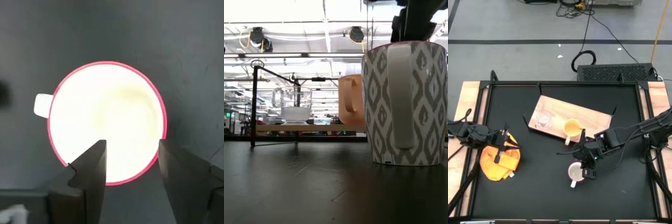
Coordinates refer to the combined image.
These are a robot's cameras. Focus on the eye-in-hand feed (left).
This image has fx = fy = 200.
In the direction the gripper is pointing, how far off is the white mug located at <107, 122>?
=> 1.5 in.
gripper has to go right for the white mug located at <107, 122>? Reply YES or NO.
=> NO.
